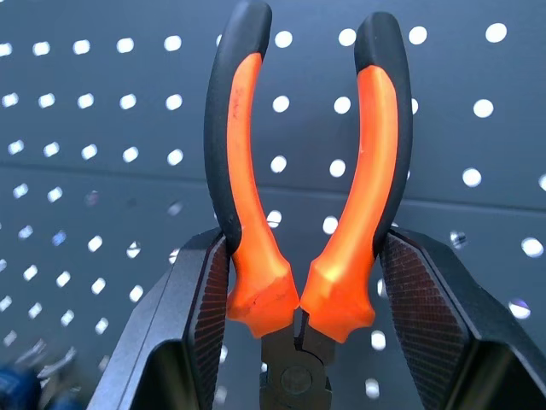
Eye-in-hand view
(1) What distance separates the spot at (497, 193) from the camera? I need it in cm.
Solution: About 13 cm.
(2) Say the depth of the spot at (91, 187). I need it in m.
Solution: Its depth is about 0.16 m.
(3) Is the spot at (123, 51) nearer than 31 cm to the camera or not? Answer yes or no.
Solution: Yes.
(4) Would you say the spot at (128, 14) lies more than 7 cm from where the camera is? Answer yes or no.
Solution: Yes.
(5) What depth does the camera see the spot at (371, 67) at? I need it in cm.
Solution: 9 cm or so.
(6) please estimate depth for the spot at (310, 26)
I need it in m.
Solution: It's about 0.14 m away.
